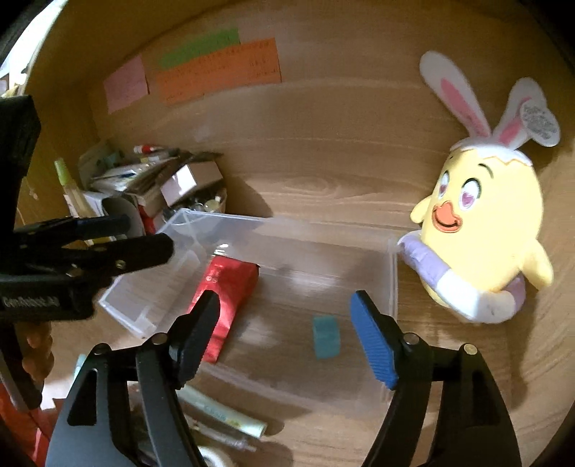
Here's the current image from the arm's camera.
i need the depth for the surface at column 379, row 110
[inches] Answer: The depth is 8.5 inches.
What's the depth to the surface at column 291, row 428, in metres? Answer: I'd say 0.136 metres.
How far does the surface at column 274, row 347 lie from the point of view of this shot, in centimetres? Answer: The camera is 20.0 centimetres from the surface at column 274, row 347.
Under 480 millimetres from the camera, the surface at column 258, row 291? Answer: yes
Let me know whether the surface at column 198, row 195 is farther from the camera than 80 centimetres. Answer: no
